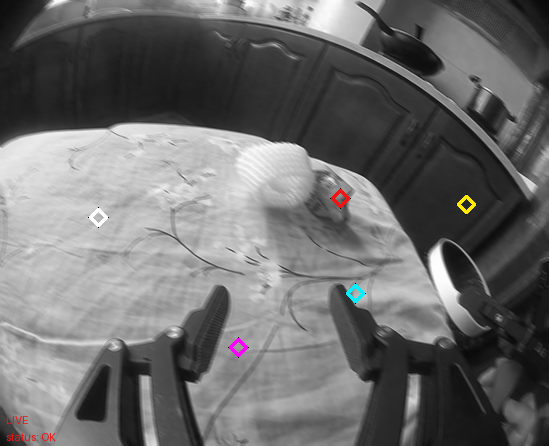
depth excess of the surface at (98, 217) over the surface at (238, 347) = 0.026 m
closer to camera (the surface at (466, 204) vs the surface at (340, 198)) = the surface at (340, 198)
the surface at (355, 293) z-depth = 0.211 m
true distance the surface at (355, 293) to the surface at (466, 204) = 0.700 m
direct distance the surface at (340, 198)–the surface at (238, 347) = 0.191 m
